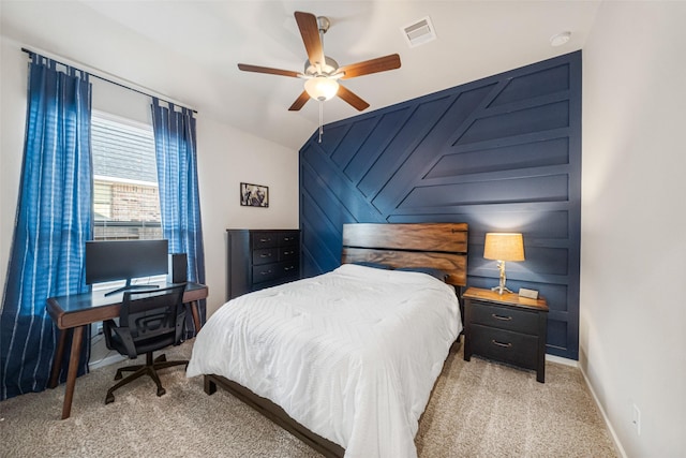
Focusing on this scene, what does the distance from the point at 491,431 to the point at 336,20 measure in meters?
3.35

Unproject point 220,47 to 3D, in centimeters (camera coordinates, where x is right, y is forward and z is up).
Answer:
(-120, 254, 178)

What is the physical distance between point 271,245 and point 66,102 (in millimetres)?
2491

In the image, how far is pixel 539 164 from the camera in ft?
8.95

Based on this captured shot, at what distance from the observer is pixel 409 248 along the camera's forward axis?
11.2ft

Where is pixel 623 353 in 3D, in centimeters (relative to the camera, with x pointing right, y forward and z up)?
(171, 158, -76)

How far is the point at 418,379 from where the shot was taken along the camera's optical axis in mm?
1587

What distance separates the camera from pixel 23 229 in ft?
6.88

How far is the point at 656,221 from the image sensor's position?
1.24m

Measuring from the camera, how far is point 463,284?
3.01 m

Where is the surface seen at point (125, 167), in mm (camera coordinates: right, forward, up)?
(-2331, 2783, 656)

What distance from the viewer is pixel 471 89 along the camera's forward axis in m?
3.11

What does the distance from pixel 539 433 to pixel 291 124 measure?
444cm

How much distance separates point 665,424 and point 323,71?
2.81 meters

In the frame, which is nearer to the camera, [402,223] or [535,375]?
[535,375]

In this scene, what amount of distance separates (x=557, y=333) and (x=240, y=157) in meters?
4.48

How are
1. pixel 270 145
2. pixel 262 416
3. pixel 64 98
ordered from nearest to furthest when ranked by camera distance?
pixel 262 416
pixel 64 98
pixel 270 145

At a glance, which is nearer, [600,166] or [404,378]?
[404,378]

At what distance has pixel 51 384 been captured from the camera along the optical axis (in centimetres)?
221

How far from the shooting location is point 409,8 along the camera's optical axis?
210 centimetres

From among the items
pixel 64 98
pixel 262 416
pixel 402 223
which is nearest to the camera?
pixel 262 416

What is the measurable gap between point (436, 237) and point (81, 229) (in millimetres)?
3667

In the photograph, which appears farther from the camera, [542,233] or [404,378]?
[542,233]
